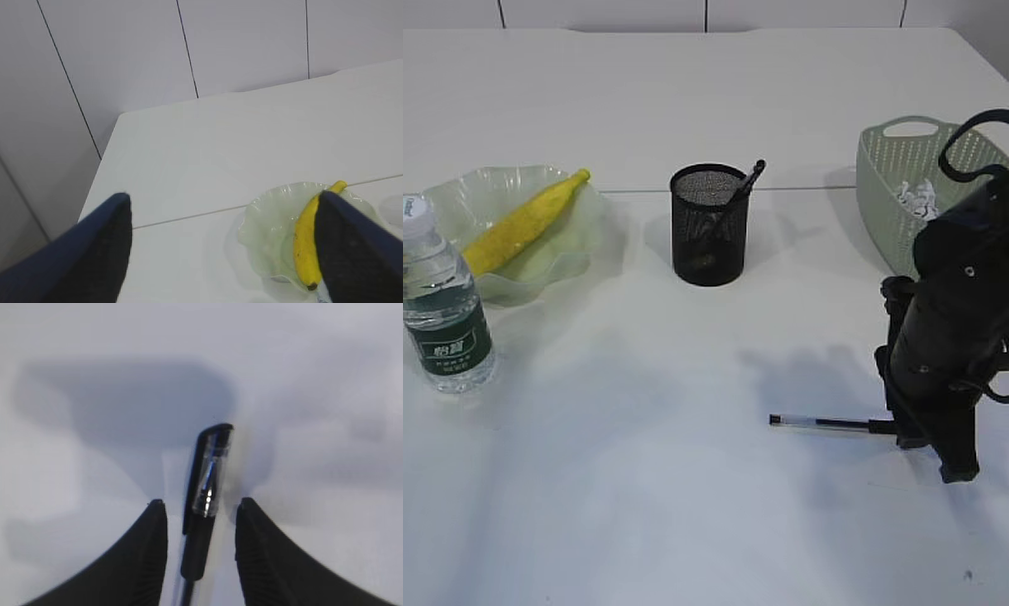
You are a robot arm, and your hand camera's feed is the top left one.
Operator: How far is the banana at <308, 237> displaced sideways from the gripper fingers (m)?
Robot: Right: 0.135 m.
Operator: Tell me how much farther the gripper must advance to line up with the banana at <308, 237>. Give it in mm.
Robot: 317 mm.
